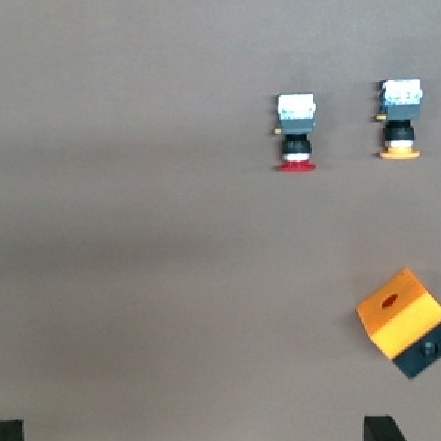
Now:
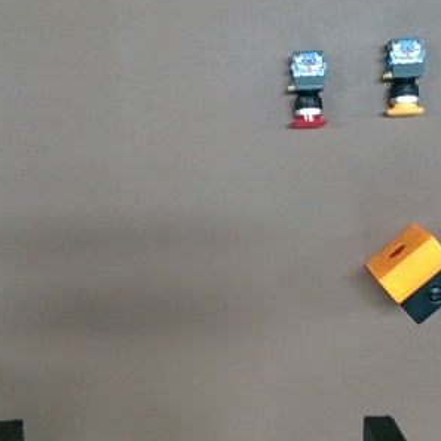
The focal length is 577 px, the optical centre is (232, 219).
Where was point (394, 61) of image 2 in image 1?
[388, 102]
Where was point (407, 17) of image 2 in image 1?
[403, 51]
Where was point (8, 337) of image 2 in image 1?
out of view
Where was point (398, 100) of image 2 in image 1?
[392, 144]
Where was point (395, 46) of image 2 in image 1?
[390, 87]
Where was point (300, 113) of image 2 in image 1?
[288, 158]
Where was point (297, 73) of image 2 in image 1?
[284, 116]
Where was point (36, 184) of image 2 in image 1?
[10, 230]
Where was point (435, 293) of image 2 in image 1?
[428, 349]
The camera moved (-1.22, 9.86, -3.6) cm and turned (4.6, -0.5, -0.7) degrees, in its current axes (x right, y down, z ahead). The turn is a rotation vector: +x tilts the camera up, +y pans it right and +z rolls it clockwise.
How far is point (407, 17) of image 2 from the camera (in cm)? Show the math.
Match in image 1: (403, 51)
Lens distortion: small
With the camera's turn undone = (403, 51) rotated by (-4.6, 0.5, 0.7) degrees = (407, 102)
Shift in y = 102 − 17 = 85 px
Pixels from centre = 102 − 219 = -117 px
Depth = (focal length × move down − pixels from centre × move ahead) ÷ shift = (577 × 9.86 − (-117) × (-3.6)) ÷ 85 = (5689.22 − 421.2) ÷ 85 = 5268.02 ÷ 85 = 62.0 cm
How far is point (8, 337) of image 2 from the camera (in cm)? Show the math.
Match in image 1: out of view, so can't triangulate
Depth ≈ 68.9 cm
